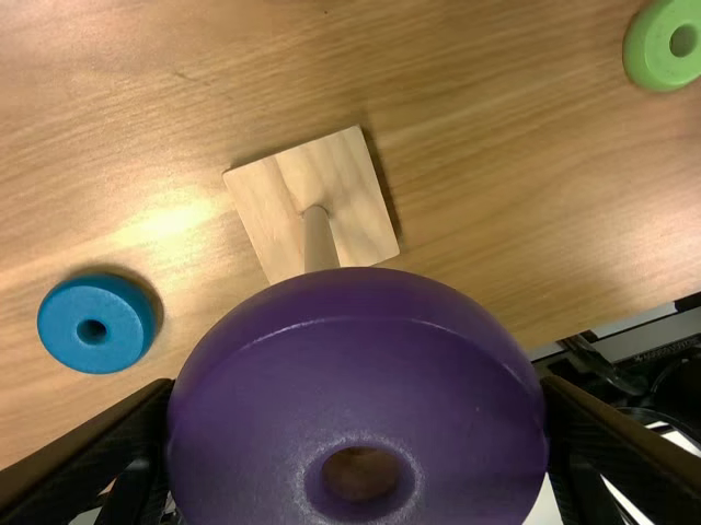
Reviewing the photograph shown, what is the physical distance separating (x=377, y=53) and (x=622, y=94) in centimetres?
16.3

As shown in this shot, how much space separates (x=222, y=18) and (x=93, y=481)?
24.2 centimetres

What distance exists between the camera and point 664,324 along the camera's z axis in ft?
1.232

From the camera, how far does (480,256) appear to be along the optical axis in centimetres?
30.0

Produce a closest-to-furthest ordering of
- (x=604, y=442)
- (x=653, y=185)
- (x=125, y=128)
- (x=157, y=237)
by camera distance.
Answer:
(x=604, y=442) → (x=125, y=128) → (x=157, y=237) → (x=653, y=185)

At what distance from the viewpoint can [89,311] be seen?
0.847 ft

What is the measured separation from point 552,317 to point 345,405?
0.292 metres

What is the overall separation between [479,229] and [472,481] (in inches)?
9.06

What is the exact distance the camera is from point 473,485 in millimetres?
81

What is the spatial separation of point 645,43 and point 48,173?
35.6cm

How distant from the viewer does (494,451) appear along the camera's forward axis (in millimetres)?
79

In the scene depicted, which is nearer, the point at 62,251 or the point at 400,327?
the point at 400,327

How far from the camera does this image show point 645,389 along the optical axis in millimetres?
339

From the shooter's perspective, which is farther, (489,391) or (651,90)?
(651,90)

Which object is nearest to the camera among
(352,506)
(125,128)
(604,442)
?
(604,442)

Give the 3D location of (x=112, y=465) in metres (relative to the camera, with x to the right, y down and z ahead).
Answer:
(-0.036, 0.030, 0.063)

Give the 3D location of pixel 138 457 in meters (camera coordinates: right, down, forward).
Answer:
(-0.035, 0.032, 0.068)

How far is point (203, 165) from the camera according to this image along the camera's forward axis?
10.13 inches

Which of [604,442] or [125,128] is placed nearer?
[604,442]

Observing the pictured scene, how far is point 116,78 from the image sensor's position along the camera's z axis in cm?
23.6

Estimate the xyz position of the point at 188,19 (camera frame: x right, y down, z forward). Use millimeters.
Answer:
(-90, -132, 231)

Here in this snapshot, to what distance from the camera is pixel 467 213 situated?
0.288 meters

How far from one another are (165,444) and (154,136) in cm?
21.8
